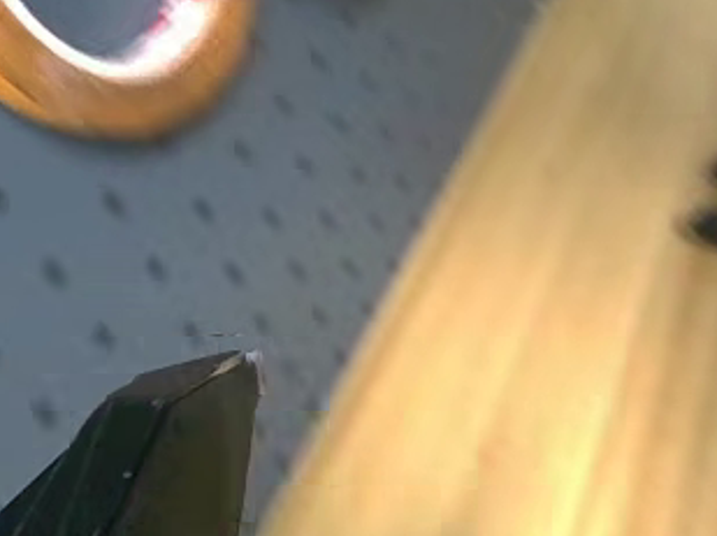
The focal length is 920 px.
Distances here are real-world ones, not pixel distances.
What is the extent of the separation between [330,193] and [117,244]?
0.327 feet

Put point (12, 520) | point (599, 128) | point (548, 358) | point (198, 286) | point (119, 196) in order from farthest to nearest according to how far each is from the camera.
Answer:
point (599, 128) → point (548, 358) → point (198, 286) → point (119, 196) → point (12, 520)

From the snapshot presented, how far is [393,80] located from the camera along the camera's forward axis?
13.85 inches

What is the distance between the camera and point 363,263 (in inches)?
13.68

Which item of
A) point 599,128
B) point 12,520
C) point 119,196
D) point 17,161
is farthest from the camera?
point 599,128

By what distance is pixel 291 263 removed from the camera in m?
0.307

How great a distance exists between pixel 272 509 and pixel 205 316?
0.078 metres

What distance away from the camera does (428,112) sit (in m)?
0.380

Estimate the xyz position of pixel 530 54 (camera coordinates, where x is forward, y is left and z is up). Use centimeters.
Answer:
(45.7, -8.6, 10.7)

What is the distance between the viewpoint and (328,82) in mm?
314

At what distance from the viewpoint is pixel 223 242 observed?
0.905ft

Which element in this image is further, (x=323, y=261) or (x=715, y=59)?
(x=715, y=59)

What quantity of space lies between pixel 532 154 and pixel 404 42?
83 mm

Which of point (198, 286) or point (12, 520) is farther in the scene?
point (198, 286)

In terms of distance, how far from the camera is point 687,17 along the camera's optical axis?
445 millimetres

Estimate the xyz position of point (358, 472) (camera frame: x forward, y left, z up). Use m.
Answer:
(0.312, 0.000, -0.070)

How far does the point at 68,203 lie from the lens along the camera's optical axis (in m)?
0.226

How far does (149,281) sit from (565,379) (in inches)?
5.74

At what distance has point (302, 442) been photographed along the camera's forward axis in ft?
1.065

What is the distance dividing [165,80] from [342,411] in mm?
145

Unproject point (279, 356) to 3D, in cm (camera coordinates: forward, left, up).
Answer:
(30.7, 2.6, -3.0)

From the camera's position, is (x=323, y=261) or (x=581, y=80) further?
(x=581, y=80)

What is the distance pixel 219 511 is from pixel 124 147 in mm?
163
